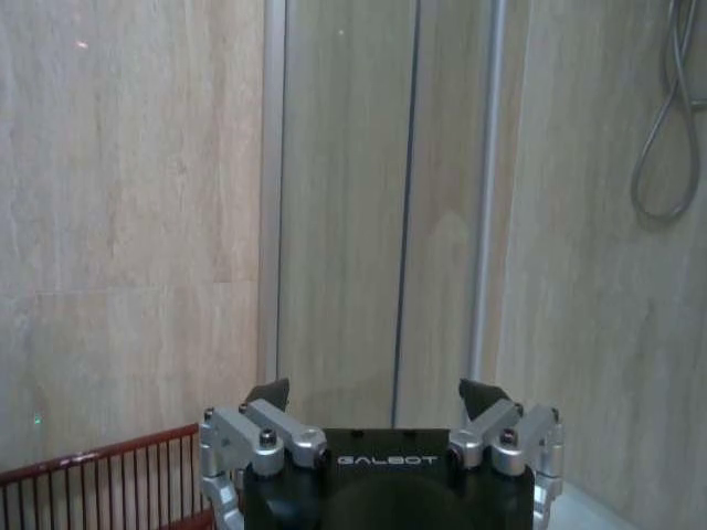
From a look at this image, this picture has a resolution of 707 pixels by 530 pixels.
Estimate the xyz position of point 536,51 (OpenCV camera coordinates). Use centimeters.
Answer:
(55.5, -50.4, 110.6)

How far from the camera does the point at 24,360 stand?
0.55 meters

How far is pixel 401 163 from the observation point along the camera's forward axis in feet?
1.36

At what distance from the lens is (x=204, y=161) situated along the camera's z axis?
0.65 meters

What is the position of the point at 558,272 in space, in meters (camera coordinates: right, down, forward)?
(0.591, 0.007, 1.048)

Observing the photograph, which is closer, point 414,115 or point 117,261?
point 414,115

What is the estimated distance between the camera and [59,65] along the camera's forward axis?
528 millimetres

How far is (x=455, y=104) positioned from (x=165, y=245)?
51.8 cm

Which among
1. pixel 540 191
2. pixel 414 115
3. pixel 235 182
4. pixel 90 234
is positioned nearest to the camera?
pixel 414 115

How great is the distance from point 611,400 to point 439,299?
84.1 cm

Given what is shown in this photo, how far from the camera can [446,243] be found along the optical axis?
389 millimetres

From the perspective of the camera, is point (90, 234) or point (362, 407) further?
point (90, 234)

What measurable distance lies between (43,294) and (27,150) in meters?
0.16

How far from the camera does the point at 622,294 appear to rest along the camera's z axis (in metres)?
0.93

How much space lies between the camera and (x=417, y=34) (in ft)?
1.29

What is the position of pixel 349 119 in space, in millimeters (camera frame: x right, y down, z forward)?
(-10, -158, 509)

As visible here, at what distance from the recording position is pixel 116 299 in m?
0.60

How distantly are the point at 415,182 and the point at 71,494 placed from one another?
26.22 inches

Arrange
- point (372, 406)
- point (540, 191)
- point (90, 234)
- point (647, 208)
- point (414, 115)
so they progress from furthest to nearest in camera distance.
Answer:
point (540, 191)
point (647, 208)
point (90, 234)
point (372, 406)
point (414, 115)

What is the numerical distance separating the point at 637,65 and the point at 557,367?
63.0 centimetres

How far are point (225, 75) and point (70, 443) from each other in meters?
0.54

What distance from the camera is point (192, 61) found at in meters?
0.62

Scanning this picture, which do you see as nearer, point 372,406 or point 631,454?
point 372,406
